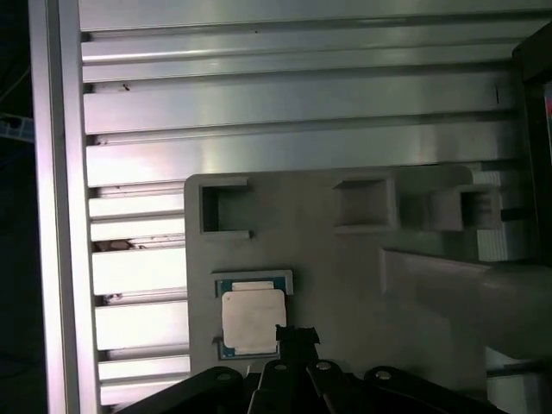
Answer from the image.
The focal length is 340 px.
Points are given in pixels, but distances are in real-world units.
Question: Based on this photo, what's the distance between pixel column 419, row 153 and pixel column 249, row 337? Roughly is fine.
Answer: 185 millimetres

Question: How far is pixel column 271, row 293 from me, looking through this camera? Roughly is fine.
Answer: 233 millimetres

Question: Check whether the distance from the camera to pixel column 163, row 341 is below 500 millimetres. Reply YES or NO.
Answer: YES

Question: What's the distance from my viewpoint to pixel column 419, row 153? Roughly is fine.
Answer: 262 millimetres

